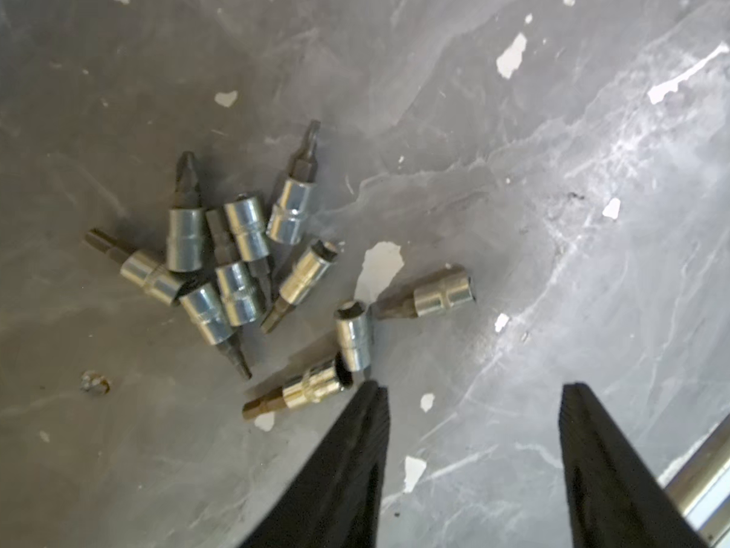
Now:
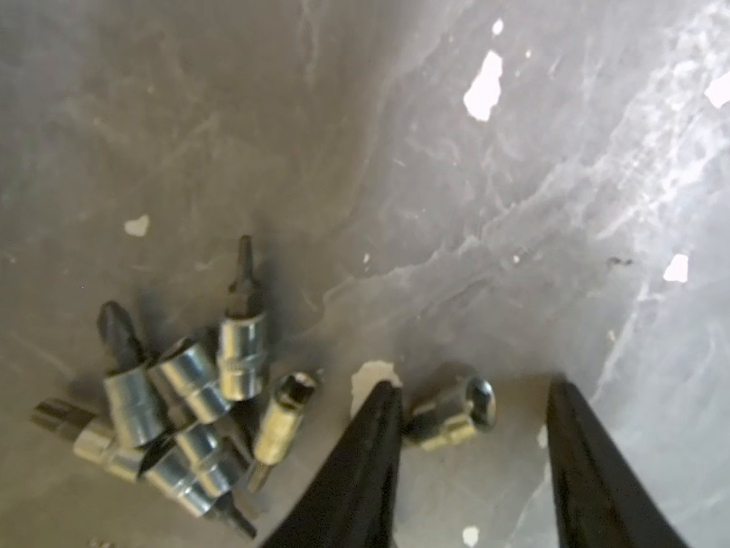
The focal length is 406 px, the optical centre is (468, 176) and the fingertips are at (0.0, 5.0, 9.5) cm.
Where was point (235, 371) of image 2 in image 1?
[286, 219]
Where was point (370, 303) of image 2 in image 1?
[394, 195]
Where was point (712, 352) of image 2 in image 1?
[625, 274]
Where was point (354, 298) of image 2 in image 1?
[384, 189]
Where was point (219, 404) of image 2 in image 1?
[259, 250]
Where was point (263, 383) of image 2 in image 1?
[301, 238]
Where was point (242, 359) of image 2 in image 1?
[293, 213]
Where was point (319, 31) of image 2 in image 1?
out of view
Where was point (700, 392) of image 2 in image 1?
[612, 303]
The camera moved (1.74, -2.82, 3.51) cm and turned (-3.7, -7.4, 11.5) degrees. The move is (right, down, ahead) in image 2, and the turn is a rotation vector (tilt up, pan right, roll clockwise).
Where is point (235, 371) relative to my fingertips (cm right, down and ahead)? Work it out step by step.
In image 1: (286, 219)
Lens distortion: small
With the camera's turn undone = (286, 219) rotated by (3.7, 7.4, -11.5) degrees = (355, 220)
Parallax in y = 220 - 371 = -151 px
Pixels from centre = 220 - 176 = 44 px
Depth = (focal length × move down - pixels from centre × move ahead) / parallax = (406 × (-2.82) - 44 × 3.51) / (-151) = (-1144.92 - 154.44) / (-151) = -1299.36 / (-151) = 8.6 cm
Right of the camera ≈ -4.9 cm
Down from the camera ≈ 3.8 cm
From the fingertips = (right, down, depth) - fingertips = (-4.9, 3.8, 8.6) - (0.0, 5.0, 9.5) = (-4.9, -1.2, -0.9) cm
Between the fingers? maybe
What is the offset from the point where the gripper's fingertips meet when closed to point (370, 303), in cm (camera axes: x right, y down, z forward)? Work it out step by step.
In image 1: (394, 195)
Lens distortion: small
With the camera's turn undone = (394, 195) rotated by (3.7, 7.4, -11.5) degrees = (450, 178)
Parallax in y = 178 - 303 = -125 px
Pixels from centre = 178 - 176 = 2 px
Depth = (focal length × move down - pixels from centre × move ahead) / parallax = (406 × (-2.82) - 2 × 3.51) / (-125) = (-1144.92 - 7.02) / (-125) = -1151.94 / (-125) = 9.2 cm
Right of the camera ≈ -2.2 cm
Down from the camera ≈ 2.7 cm
From the fingertips = (right, down, depth) - fingertips = (-2.2, 2.7, 9.2) - (0.0, 5.0, 9.5) = (-2.2, -2.3, -0.3) cm
Between the fingers? no
